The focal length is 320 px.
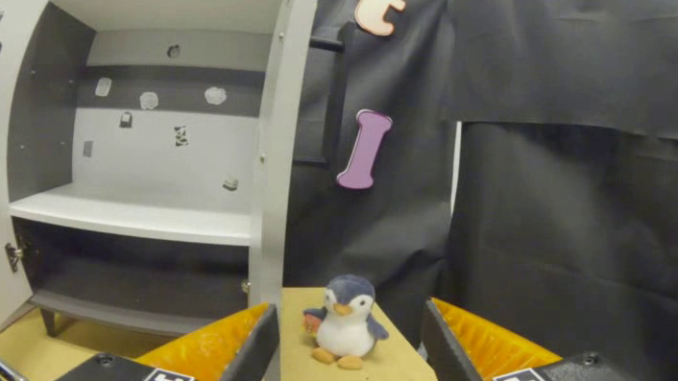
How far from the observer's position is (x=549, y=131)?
705 mm

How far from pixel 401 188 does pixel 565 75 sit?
0.725 meters

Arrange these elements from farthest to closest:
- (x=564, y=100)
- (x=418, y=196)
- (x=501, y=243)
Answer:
(x=418, y=196) > (x=501, y=243) > (x=564, y=100)

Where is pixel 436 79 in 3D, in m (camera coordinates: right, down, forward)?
(0.374, -0.485, 1.065)

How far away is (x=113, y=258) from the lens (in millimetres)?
591

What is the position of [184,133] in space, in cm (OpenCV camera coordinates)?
(-34.7, -14.3, 61.7)

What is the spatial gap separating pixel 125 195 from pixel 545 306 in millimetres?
1180

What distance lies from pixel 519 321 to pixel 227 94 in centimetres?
110.6

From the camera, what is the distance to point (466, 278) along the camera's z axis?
0.978m

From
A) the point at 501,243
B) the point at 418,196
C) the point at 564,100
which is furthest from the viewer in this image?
the point at 418,196

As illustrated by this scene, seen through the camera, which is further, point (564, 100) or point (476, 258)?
point (476, 258)

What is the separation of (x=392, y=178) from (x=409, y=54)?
53.5cm

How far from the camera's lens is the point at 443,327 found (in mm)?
113

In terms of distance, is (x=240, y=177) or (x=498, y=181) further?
(x=498, y=181)

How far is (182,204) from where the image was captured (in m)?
0.653

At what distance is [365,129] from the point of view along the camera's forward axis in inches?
40.07

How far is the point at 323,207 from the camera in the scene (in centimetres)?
102.2

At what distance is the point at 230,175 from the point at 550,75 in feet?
2.940

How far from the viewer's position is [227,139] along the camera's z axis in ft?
2.163

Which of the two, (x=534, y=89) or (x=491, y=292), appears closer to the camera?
(x=534, y=89)

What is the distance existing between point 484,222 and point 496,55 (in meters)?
0.630

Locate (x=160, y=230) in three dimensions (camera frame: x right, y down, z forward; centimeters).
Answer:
(-25.0, 6.5, 37.6)

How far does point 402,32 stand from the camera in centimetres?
99.9
